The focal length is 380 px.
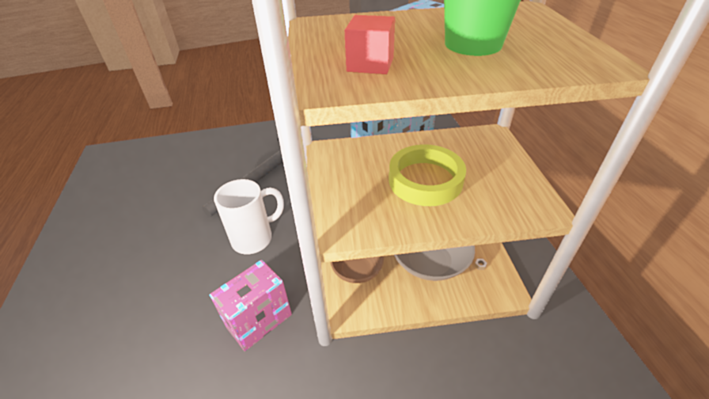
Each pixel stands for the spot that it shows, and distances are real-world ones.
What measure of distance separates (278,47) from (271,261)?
1.528ft

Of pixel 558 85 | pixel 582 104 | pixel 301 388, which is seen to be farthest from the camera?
pixel 582 104

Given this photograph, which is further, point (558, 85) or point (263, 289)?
point (263, 289)

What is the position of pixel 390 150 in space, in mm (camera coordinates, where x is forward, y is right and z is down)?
(562, 53, -71)

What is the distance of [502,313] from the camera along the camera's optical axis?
565mm

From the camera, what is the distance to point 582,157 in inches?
32.94

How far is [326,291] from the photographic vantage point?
59.9 centimetres

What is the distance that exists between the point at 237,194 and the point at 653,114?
1.901 ft

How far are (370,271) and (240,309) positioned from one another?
213 mm

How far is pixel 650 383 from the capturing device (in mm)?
499

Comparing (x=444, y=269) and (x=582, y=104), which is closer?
(x=444, y=269)

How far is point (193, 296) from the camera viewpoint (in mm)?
617

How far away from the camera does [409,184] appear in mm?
470

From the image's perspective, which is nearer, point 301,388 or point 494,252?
point 301,388

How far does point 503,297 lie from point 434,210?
0.716ft

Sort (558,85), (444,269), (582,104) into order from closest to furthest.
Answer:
1. (558,85)
2. (444,269)
3. (582,104)

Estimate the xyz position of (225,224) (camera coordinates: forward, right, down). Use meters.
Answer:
(0.641, -0.216, 0.042)

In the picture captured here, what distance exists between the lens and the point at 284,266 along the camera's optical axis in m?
0.656

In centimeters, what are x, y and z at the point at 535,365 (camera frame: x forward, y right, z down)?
(52.1, 24.6, 22.5)

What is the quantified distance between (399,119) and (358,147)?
20.0 cm

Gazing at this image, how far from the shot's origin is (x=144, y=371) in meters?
0.530

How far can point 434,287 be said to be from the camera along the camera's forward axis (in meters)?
0.598

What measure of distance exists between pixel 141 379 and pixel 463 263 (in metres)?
0.492
